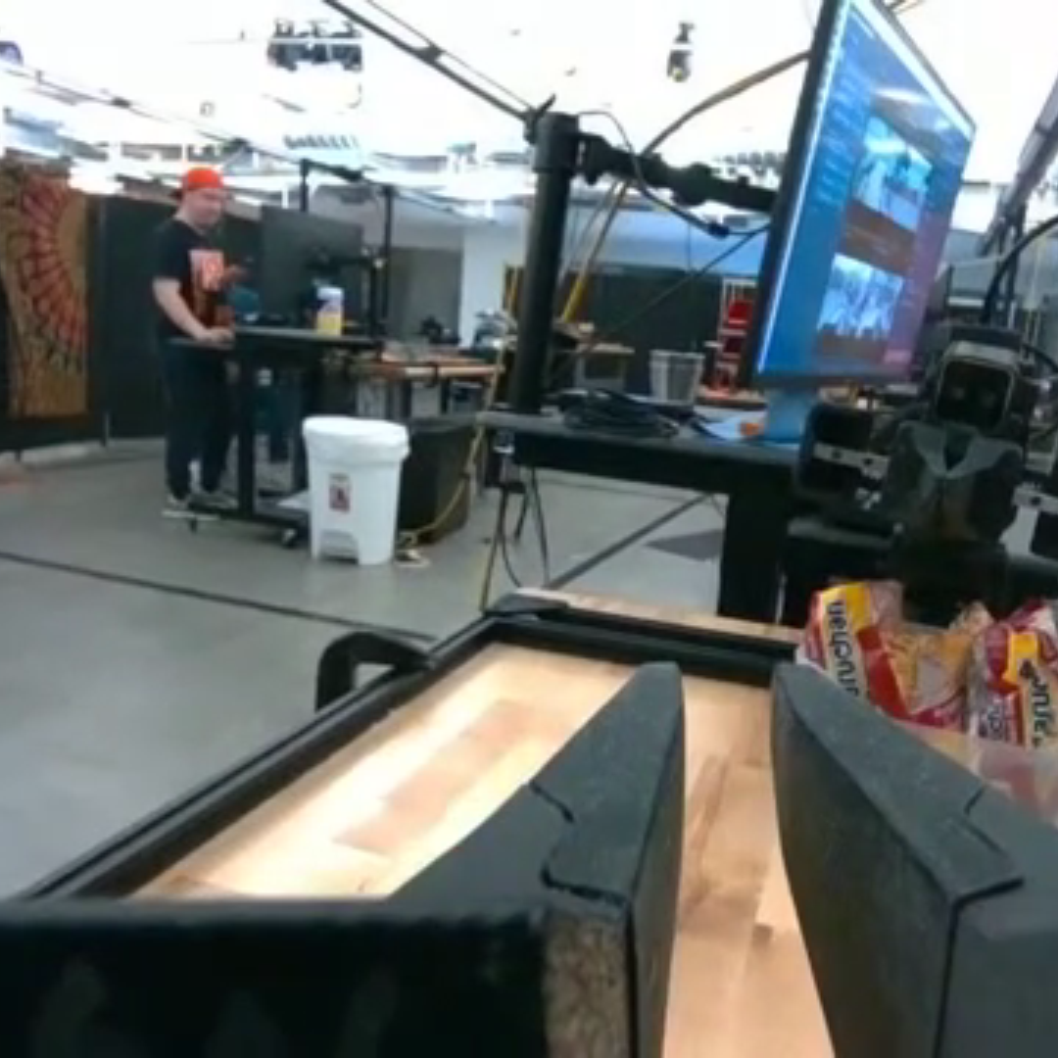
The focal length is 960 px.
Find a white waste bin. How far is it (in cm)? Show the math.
Location: (357, 445)
Edges: (310, 490), (398, 490)
Size in the image = 398 − 310 = 88 px
True size ≈ 39.1 cm
Depth = focal length × true size / size in the image = 960 × 39.1 / 88 = 426.5 cm
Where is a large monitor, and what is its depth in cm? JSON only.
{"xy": [880, 130], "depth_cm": 110.3}
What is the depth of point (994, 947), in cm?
5.4
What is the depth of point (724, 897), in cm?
46.6
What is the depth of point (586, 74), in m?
5.217
